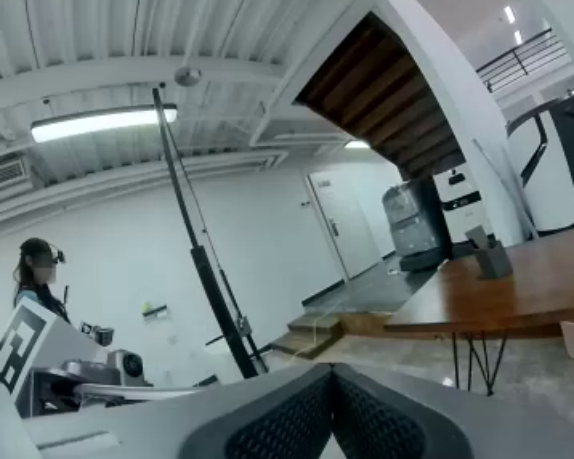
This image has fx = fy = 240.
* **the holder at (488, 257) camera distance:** 1.8 feet.
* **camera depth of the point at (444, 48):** 6.0 feet.
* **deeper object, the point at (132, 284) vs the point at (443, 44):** The point at (132, 284).
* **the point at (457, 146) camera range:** 8.5 feet.
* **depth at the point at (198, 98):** 7.7 feet.
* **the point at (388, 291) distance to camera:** 7.9 feet.
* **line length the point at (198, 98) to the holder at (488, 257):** 9.0 feet.
